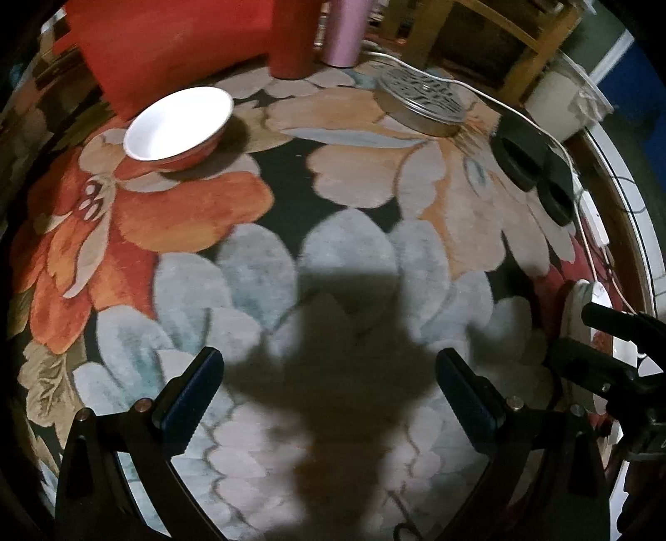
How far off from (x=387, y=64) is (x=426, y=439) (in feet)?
1.784

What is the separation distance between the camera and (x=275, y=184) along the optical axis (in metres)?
0.218

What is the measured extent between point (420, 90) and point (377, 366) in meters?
0.343

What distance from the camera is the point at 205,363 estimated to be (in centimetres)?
9.3

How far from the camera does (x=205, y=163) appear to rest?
21.2 centimetres

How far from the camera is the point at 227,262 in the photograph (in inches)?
7.49

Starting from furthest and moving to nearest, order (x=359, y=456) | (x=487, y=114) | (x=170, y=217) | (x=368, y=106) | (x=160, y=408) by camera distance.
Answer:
(x=487, y=114) > (x=368, y=106) > (x=170, y=217) > (x=359, y=456) > (x=160, y=408)

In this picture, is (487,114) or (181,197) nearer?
(181,197)

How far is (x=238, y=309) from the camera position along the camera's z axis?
0.597ft

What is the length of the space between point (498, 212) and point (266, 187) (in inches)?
10.75

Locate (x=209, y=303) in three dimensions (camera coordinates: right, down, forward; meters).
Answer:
(-0.093, 0.019, 0.179)

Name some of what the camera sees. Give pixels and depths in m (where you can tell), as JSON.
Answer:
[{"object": "red bag", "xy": [166, 50]}, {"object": "round perforated metal tin", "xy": [421, 99], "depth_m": 0.253}, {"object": "red tumbler", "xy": [291, 37]}, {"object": "pink tumbler", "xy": [345, 33]}]

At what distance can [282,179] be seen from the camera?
22.1 centimetres

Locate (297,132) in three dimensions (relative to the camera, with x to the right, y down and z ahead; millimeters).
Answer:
(-37, -155, 242)

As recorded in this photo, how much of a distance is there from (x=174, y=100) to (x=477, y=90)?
0.559 m

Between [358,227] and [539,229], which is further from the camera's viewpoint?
[539,229]

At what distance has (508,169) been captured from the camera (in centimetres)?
29.1

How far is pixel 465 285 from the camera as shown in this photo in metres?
0.225
